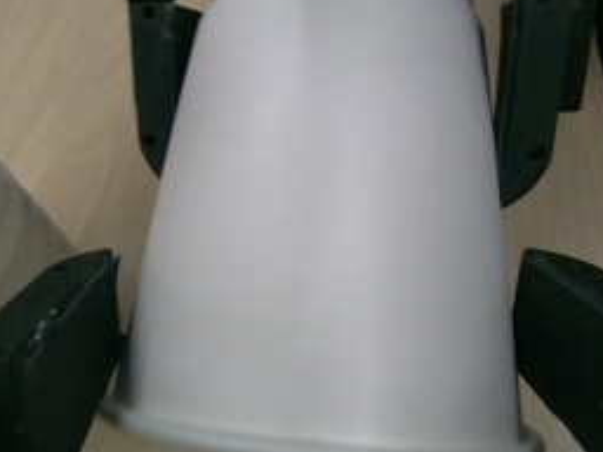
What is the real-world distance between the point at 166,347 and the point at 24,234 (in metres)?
0.11

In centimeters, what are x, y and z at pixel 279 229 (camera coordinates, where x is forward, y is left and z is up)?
(7.3, 0.3, -0.1)

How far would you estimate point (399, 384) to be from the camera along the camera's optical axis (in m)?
0.06

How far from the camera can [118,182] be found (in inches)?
9.50

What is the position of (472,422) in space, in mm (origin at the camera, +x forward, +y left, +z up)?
(65, -21, -25)

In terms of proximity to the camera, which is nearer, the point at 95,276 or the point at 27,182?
the point at 95,276

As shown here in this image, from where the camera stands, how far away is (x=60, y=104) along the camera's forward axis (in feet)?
0.92

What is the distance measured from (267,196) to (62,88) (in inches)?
10.38

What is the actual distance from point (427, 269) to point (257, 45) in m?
0.05

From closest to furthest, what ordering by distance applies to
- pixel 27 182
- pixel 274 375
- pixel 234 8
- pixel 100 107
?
pixel 274 375
pixel 234 8
pixel 27 182
pixel 100 107

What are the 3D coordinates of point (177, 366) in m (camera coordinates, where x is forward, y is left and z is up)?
(0.068, 0.017, -0.019)

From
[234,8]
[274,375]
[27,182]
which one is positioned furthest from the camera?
[27,182]

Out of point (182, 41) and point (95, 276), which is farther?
point (182, 41)

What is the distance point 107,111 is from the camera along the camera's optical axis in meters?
0.27

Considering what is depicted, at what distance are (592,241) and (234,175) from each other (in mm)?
175

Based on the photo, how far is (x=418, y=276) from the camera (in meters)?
0.07

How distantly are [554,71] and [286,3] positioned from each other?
49mm

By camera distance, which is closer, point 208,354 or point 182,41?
point 208,354

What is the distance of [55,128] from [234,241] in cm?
23.7

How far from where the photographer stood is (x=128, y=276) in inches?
8.23

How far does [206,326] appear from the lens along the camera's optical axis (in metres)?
0.07

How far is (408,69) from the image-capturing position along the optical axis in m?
0.09

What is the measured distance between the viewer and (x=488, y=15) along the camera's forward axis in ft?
0.98
